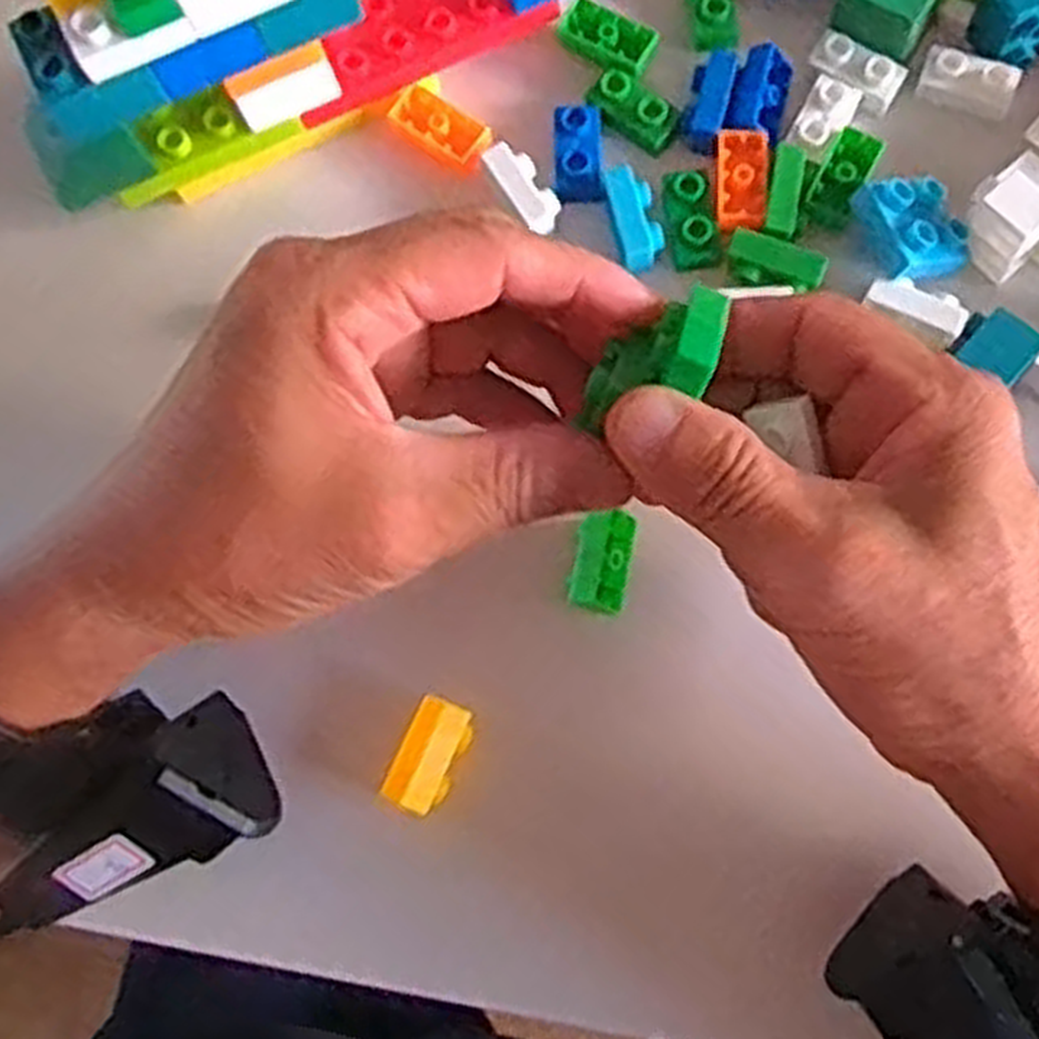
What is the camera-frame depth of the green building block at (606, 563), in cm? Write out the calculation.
Opposite edges: (614, 509), (593, 613)
True span across the line of sight ≈ 3.3 cm
Apparent span = √((614 - 593)² + (613 - 509)²) = 106 px
Focal length ≈ 1140 px
Distance = focal length × true span / apparent span = 1140 × 3.3 / 106 = 35.5 cm
